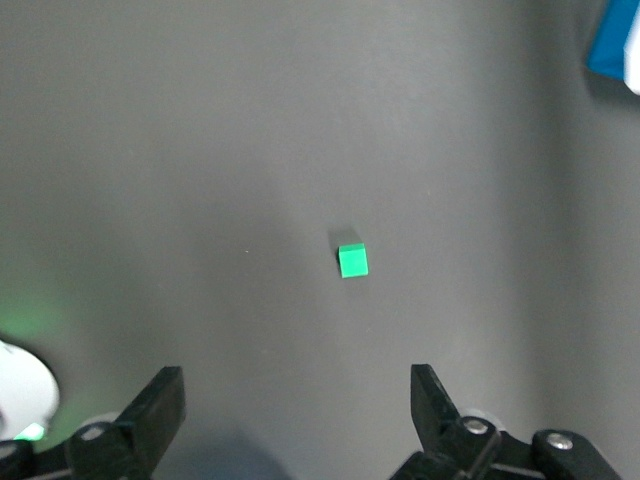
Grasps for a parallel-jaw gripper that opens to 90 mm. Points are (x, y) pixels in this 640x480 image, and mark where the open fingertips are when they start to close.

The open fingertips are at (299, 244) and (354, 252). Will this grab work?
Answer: No

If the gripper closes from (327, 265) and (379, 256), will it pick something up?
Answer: Yes

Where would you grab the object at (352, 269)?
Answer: [[333, 261], [373, 257]]

